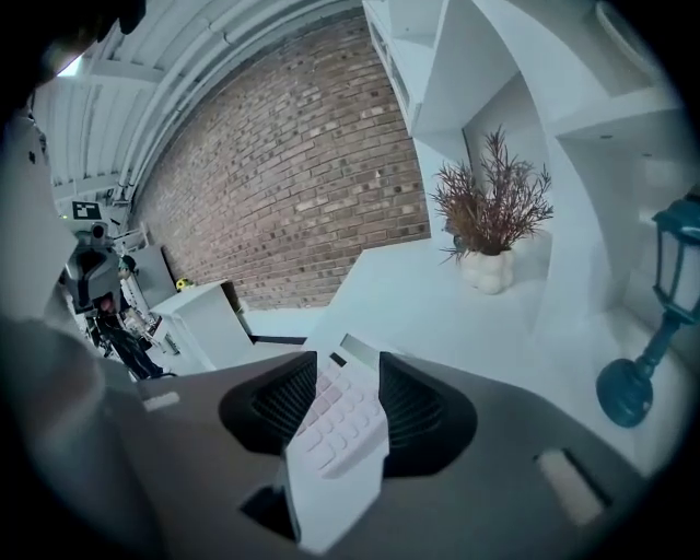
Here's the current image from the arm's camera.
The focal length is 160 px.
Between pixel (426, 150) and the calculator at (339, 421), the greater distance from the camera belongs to pixel (426, 150).
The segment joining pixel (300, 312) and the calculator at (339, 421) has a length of 125 centimeters.
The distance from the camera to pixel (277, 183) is 96 centimeters.
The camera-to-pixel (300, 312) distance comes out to 131 centimeters.
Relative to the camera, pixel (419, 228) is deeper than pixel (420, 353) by 67 centimeters.
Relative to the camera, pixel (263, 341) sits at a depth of 155 centimeters.
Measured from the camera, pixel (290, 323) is 139 centimeters away.
